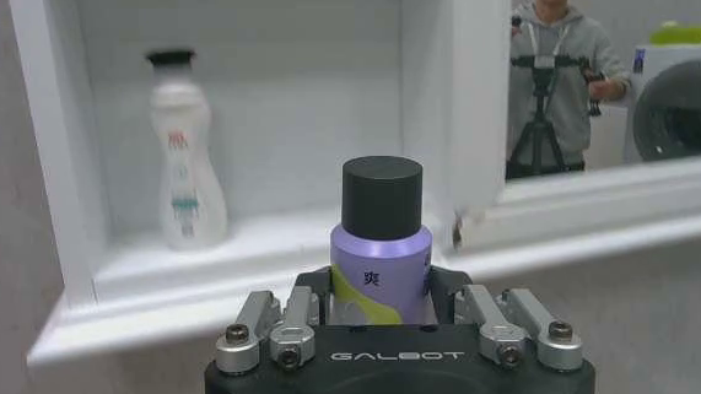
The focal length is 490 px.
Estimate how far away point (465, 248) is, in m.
0.381
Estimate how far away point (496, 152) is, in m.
0.377
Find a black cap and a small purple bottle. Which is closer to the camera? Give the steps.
Black cap: pixel (167, 58), depth ≈ 36.3 cm
Small purple bottle: pixel (381, 244), depth ≈ 18.1 cm
Depths: 18.1 < 36.3
Answer: small purple bottle
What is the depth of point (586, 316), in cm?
57.3
